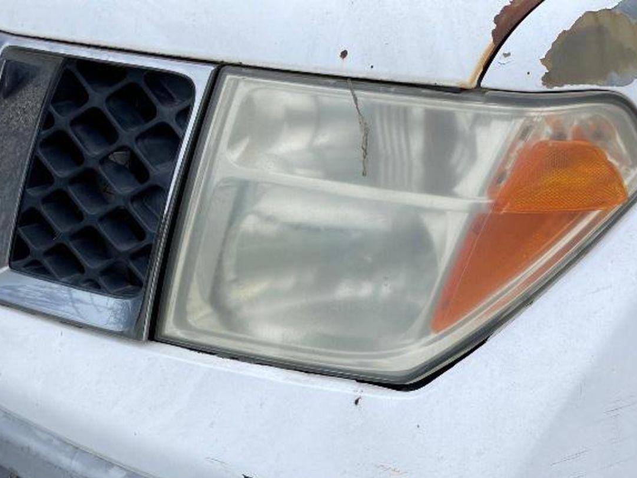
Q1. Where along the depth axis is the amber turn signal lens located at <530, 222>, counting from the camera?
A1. 129.7 cm

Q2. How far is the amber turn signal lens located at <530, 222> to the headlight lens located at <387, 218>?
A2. 13.0 cm

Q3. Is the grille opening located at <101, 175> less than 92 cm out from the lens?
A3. no

